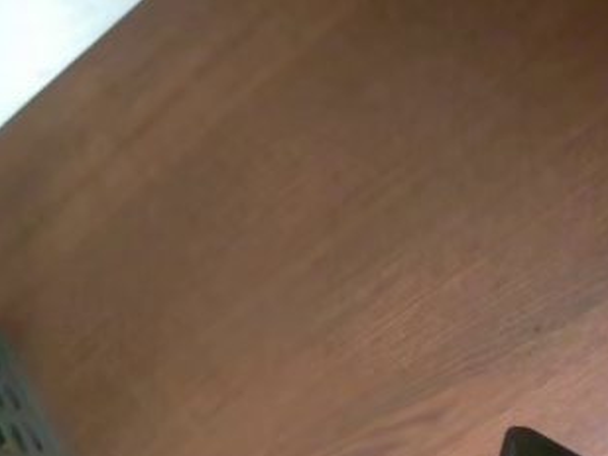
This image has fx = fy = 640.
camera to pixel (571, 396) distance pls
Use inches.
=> 17.0
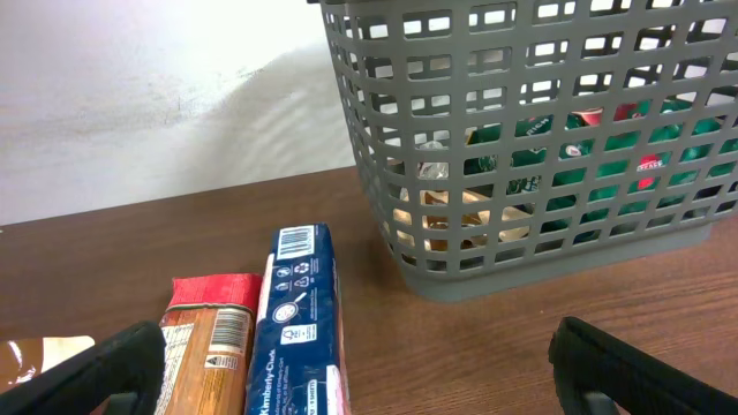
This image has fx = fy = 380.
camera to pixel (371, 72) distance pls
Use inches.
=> 8.9
